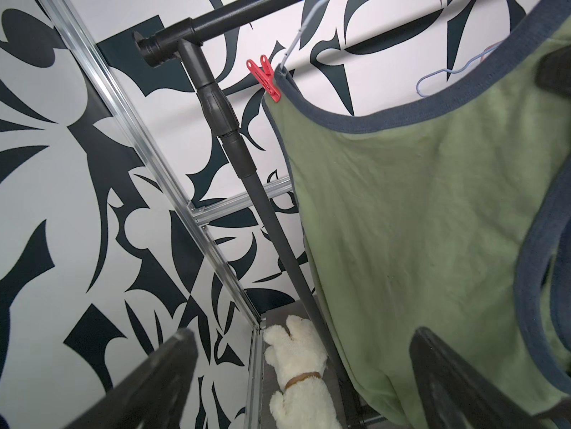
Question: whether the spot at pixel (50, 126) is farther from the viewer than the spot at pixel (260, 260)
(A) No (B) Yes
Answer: A

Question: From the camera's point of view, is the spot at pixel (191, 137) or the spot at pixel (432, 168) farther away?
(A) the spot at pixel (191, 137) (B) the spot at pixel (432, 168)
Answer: A

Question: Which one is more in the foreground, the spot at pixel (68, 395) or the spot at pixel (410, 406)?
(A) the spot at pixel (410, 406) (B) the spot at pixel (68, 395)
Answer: A

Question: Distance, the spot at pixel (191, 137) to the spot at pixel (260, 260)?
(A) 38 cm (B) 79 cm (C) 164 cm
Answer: A

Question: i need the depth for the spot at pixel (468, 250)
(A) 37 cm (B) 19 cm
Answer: B

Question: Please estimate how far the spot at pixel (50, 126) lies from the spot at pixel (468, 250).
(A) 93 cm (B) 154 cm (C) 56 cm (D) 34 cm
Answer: C

